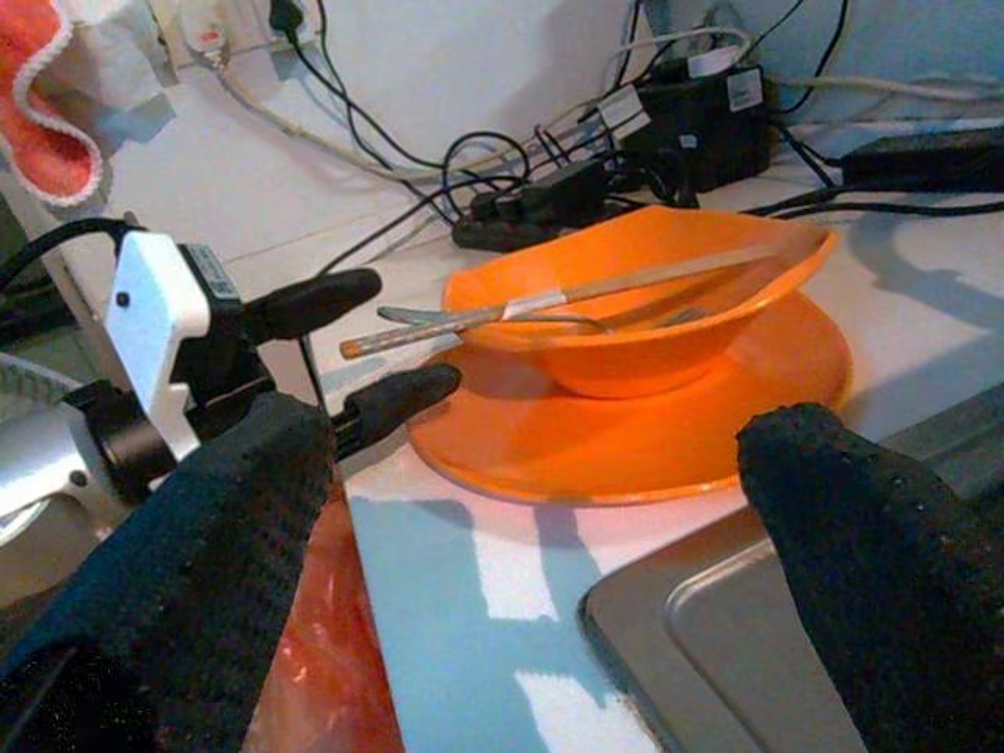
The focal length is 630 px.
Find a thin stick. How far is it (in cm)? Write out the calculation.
Pixel: (396, 338)
Edges: (341, 351), (772, 246)
Size in the image = √((772 − 341)² + (351 − 246)²) = 444 px
Physical size ≈ 21.7 cm
Distance = focal length × physical size / size in the image = 630 × 21.7 / 444 = 30.8 cm
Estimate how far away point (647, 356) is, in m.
0.259
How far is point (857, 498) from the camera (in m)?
0.074
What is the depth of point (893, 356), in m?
0.292
